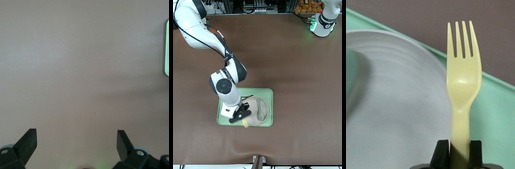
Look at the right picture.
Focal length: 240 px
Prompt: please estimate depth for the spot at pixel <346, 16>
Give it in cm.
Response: 27.1 centimetres

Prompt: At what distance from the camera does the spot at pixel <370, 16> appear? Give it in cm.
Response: 26.9 centimetres

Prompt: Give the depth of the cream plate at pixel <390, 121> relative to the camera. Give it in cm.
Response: 25.8 centimetres

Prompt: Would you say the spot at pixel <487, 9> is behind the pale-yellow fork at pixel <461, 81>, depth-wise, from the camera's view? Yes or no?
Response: yes

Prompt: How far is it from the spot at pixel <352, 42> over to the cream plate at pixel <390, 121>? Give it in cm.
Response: 8.7 centimetres

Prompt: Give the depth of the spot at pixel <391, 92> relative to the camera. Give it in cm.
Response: 25.7 centimetres

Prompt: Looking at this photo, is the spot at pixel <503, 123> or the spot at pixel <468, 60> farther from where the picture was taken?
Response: the spot at pixel <503, 123>

